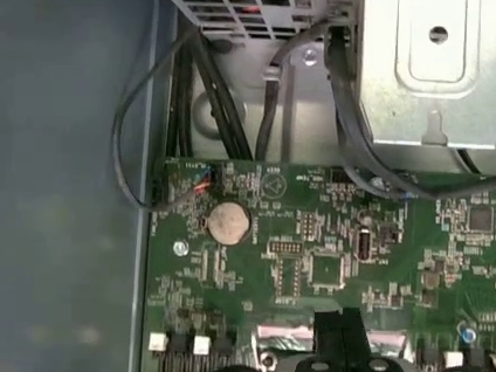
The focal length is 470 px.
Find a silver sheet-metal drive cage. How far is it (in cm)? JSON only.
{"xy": [438, 29], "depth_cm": 15.2}
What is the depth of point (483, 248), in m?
0.23
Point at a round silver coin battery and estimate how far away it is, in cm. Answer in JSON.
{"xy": [227, 222], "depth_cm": 22.3}
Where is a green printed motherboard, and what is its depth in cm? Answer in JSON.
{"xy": [325, 252], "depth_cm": 22.7}
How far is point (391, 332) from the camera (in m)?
0.22
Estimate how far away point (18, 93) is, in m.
0.13
